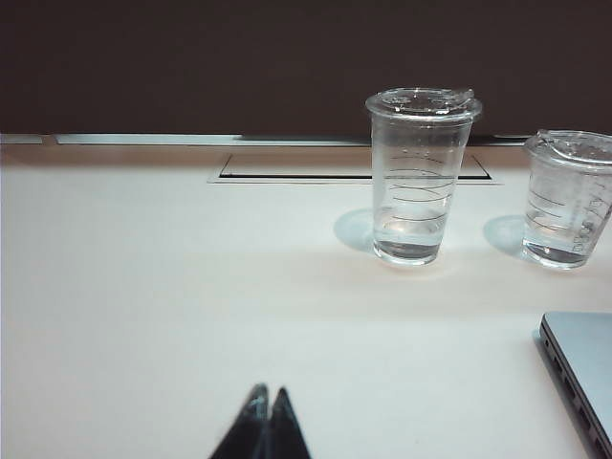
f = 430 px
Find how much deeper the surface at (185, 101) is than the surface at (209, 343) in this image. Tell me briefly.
345 mm, approximately.
